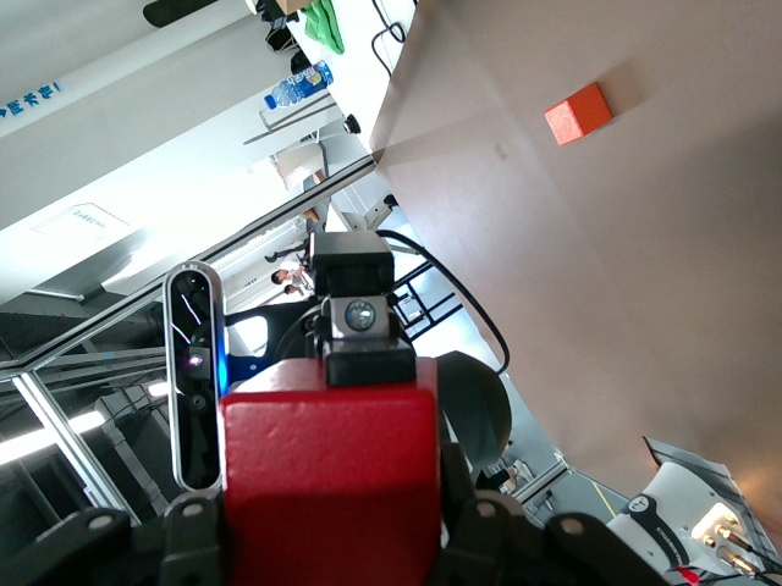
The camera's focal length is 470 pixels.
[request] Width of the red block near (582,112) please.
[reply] About 50 mm
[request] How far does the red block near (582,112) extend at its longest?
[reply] About 71 mm
